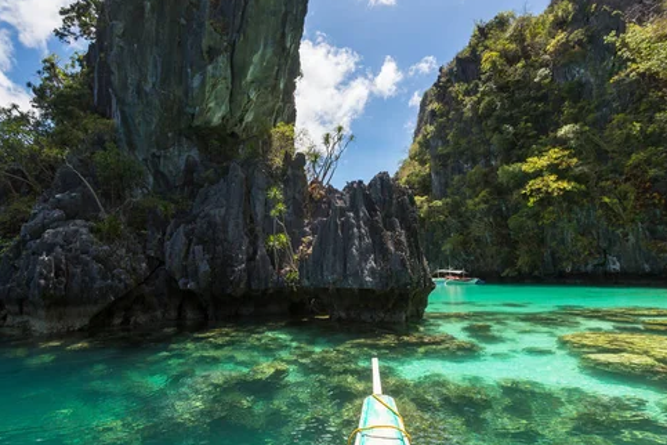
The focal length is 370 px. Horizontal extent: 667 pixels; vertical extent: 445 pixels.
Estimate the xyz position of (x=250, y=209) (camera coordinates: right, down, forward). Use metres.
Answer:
(-4.84, -0.79, 21.39)

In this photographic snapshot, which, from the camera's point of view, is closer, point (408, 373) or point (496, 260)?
point (408, 373)

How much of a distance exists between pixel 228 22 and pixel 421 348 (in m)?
21.1

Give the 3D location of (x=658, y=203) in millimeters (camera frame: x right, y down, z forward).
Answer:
(26143, -1555, 30363)

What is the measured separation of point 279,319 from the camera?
19932 millimetres

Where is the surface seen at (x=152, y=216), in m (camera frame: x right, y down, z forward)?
(-10.13, -0.37, 20.46)

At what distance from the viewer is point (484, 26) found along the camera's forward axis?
184 ft

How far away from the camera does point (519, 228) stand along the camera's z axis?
38.3m

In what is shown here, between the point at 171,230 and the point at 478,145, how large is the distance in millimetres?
39516

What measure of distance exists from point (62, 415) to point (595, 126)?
43294 millimetres

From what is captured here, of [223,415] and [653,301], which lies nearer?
[223,415]

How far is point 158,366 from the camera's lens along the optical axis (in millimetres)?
11352

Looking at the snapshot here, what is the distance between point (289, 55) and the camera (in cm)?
2505

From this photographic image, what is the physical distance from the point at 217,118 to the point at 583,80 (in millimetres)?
37209

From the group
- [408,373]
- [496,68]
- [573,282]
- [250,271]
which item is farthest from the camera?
[496,68]

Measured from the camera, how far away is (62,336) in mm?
15909

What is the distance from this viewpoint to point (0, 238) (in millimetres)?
18751

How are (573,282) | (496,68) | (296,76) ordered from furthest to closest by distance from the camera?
(496,68)
(573,282)
(296,76)

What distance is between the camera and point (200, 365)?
37.4 ft

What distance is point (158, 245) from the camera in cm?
1968

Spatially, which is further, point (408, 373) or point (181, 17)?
point (181, 17)

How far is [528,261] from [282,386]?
3632 centimetres

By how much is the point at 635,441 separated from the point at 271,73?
79.1ft
